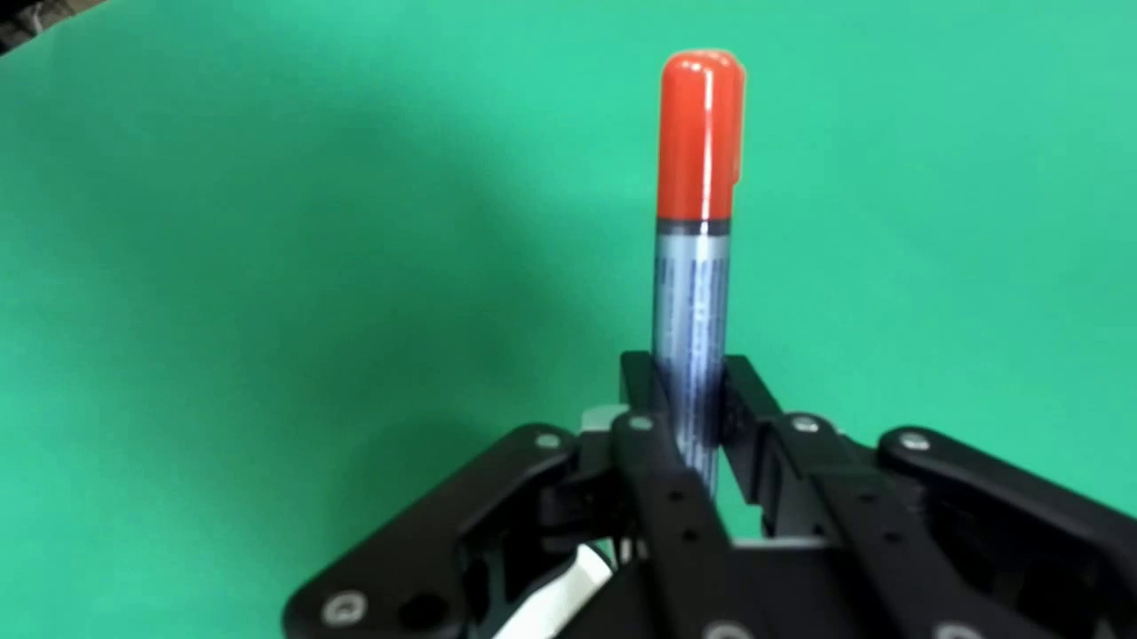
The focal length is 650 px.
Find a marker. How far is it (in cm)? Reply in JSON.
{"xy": [704, 74], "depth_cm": 14.4}
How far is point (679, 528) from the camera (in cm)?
9.1
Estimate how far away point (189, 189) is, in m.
0.330
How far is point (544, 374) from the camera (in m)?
0.328
